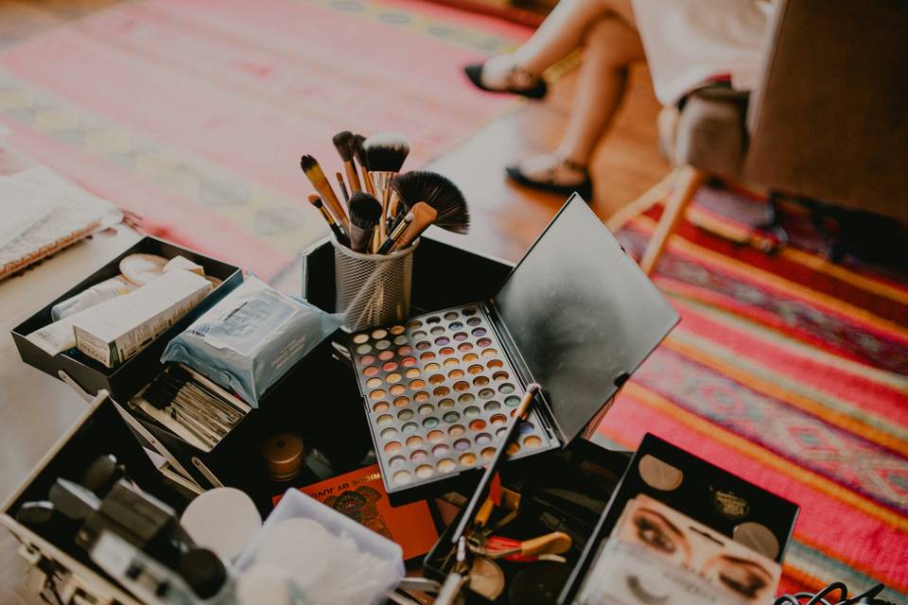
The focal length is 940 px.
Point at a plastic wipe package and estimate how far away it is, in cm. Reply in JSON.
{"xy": [252, 338], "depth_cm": 87.3}
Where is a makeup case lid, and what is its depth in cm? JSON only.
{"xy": [580, 315], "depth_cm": 90.7}
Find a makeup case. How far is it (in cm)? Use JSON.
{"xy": [504, 354], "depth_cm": 95.6}
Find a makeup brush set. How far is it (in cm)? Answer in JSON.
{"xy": [379, 223], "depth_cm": 92.8}
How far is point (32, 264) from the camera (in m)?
1.09
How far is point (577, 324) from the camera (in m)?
0.90
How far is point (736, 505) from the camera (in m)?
0.82
